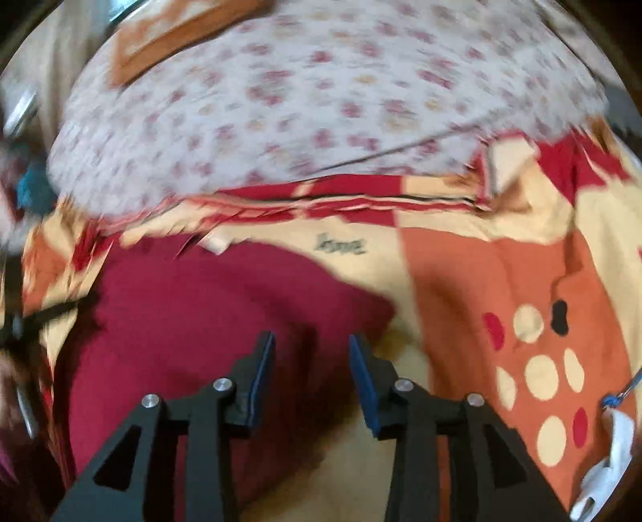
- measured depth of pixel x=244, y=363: 0.09 metres
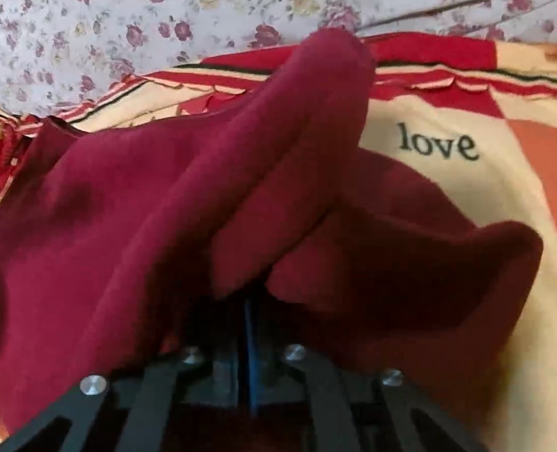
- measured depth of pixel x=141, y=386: 0.07 metres
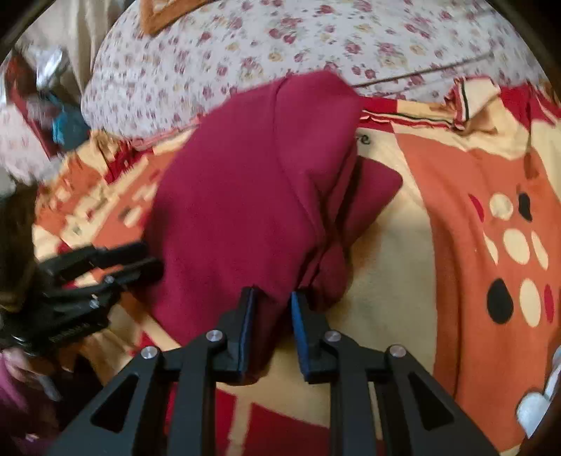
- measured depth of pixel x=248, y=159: 0.14 metres
